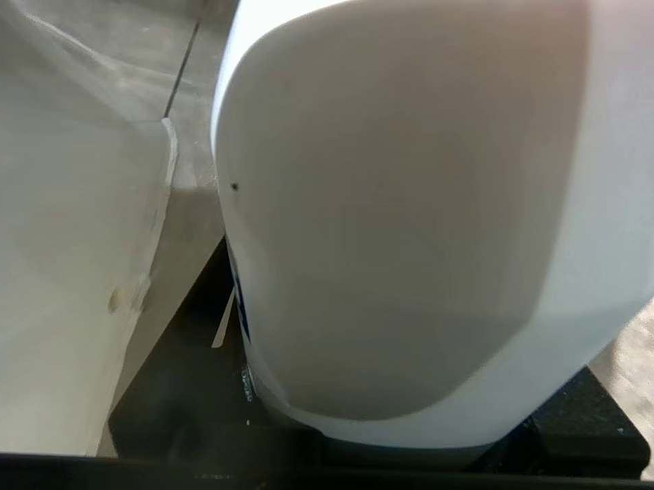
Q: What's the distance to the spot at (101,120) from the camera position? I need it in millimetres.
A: 318
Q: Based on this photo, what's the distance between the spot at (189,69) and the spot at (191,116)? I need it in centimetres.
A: 3.9
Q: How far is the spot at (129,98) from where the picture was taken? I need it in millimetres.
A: 327
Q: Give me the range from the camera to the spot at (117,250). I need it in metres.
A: 0.303
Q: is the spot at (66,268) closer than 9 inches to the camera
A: No
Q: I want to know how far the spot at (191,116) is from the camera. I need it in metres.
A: 0.335
